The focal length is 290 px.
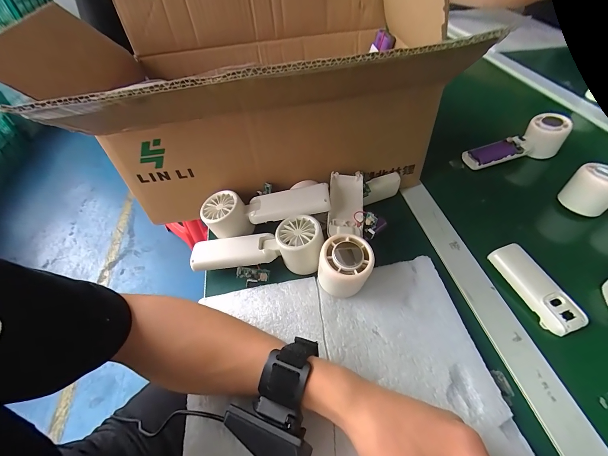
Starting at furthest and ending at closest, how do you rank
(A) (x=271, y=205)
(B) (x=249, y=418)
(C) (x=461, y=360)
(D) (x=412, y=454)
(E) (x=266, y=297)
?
(A) (x=271, y=205)
(E) (x=266, y=297)
(C) (x=461, y=360)
(B) (x=249, y=418)
(D) (x=412, y=454)

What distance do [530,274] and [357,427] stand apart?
277 millimetres

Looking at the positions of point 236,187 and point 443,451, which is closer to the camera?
point 443,451

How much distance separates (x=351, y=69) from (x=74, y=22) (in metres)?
0.427

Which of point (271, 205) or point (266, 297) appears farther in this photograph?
point (271, 205)

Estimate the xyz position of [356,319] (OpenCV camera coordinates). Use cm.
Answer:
(5.7, 9.9, 31.4)

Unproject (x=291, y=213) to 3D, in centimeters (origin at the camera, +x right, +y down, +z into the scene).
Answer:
(-1.6, -1.7, 35.7)

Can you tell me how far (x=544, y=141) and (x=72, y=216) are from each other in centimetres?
188.6

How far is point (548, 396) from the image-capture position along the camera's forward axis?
266mm

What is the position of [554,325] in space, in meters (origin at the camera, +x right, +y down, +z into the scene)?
(0.263, 0.103, 0.304)

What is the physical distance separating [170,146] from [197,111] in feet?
0.208

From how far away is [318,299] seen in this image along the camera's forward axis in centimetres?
33.0

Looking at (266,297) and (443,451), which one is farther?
(266,297)

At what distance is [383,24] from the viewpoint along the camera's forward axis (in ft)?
1.581

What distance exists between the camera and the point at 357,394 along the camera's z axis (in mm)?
204

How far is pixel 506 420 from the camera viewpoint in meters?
0.247

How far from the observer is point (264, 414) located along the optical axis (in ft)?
0.745

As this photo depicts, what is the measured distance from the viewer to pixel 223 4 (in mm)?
513

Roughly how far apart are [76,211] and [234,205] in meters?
1.567

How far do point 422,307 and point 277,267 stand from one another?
172mm

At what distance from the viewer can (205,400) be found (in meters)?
0.268

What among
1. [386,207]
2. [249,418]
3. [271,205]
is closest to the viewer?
[249,418]

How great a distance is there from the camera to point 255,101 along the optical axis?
0.299 metres
